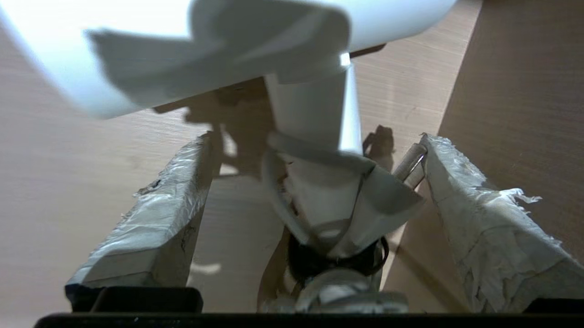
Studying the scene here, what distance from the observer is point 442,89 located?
0.387 m

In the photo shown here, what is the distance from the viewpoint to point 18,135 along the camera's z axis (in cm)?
34.0

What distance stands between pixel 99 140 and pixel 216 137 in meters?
0.141

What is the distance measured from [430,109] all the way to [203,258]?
0.385m

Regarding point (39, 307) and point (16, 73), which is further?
point (39, 307)

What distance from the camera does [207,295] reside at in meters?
0.455

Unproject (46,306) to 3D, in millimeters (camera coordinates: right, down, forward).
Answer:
(-363, 205, 423)

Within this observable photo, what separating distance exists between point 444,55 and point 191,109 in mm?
327

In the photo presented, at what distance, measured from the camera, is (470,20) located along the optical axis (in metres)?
0.355

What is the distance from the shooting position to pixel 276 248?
443 millimetres

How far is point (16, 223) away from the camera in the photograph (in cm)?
37.5

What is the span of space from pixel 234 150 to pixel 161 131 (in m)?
0.092

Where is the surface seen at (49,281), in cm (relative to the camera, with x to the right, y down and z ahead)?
(-34.8, 16.4, 41.1)

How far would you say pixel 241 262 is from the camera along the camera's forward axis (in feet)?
1.457

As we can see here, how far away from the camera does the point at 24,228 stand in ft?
1.242

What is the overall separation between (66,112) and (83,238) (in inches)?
6.78

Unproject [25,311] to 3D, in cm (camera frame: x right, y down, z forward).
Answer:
(-39.2, 21.2, 42.2)

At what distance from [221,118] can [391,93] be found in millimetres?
224

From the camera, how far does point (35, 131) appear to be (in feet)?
1.118
